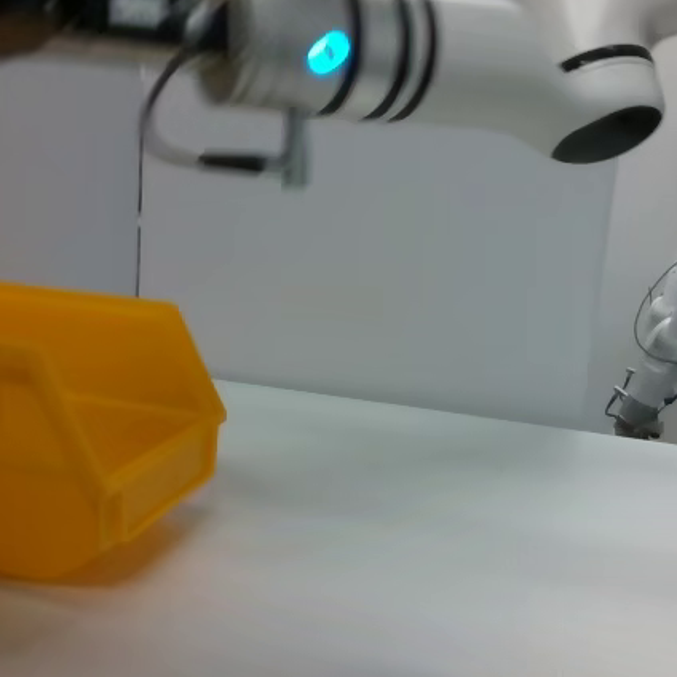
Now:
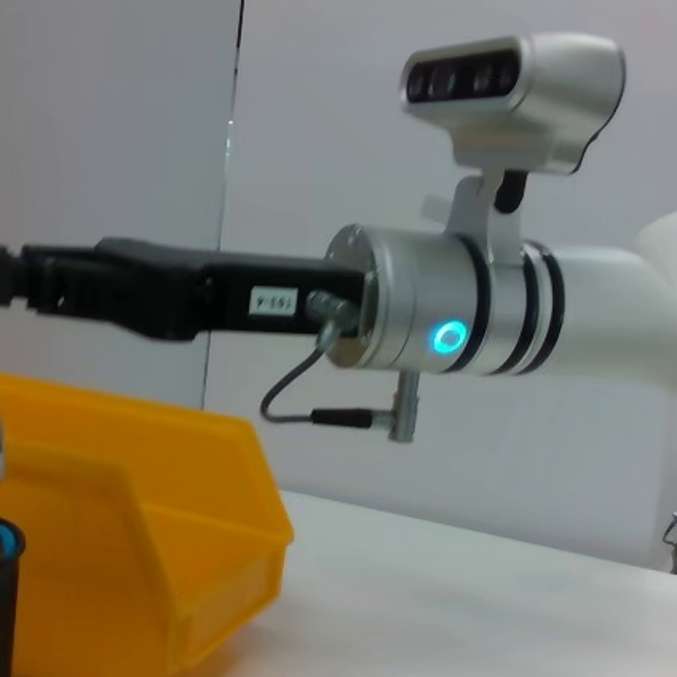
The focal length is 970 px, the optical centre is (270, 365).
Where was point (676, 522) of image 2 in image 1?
[617, 396]
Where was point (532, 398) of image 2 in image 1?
[463, 271]
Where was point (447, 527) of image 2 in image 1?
[386, 404]
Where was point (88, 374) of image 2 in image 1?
[12, 271]
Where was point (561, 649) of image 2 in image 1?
[492, 506]
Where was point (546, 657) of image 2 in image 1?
[478, 514]
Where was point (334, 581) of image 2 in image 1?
[273, 460]
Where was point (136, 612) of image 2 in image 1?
[64, 493]
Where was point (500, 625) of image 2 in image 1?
[434, 489]
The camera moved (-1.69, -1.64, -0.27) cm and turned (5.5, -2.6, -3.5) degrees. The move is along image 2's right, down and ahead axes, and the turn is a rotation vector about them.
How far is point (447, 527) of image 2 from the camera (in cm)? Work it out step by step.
In image 1: (386, 404)
Lens distortion: small
With the camera's turn undone = (386, 404) rotated by (-5.5, 2.6, 3.5) degrees = (427, 507)
Disparity in x = 427 − 447 = -20 px
Pixels from centre = 427 − 270 = 157 px
Depth = (focal length × move right − pixels from centre × move ahead) ÷ disparity = (970 × (-1.69) − 157 × (-0.27)) ÷ (-20) = (-1639.3 − (-42.39)) ÷ (-20) = -1596.91 ÷ (-20) = 79.8 cm
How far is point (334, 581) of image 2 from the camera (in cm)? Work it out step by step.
In image 1: (273, 460)
Lens distortion: small
With the camera's turn undone = (273, 460) rotated by (-5.5, 2.6, 3.5) degrees = (309, 557)
Disparity in x = 309 − 334 = -25 px
Pixels from centre = 309 − 270 = 39 px
Depth = (focal length × move right − pixels from centre × move ahead) ÷ disparity = (970 × (-1.69) − 39 × (-0.27)) ÷ (-25) = (-1639.3 − (-10.53)) ÷ (-25) = -1628.77 ÷ (-25) = 65.2 cm
